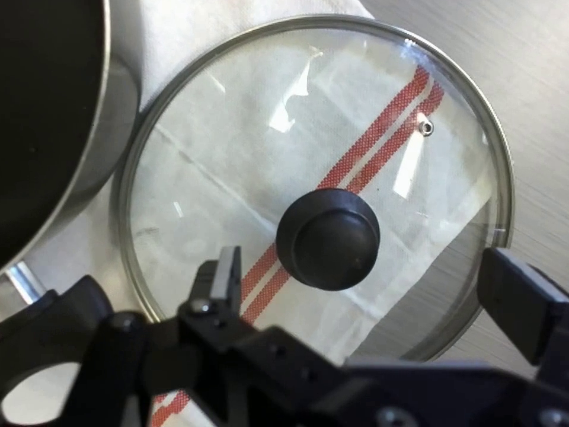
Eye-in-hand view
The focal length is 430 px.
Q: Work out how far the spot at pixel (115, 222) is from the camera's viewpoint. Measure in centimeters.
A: That's 27.5 cm.
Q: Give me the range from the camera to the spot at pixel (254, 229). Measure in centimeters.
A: Around 28.1 cm.
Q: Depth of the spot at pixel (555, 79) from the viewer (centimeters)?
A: It's 27.3 cm away.
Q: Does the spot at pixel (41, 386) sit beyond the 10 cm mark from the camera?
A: yes
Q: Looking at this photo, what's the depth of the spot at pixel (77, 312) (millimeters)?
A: Roughly 185 mm.
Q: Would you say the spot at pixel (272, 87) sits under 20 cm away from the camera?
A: no
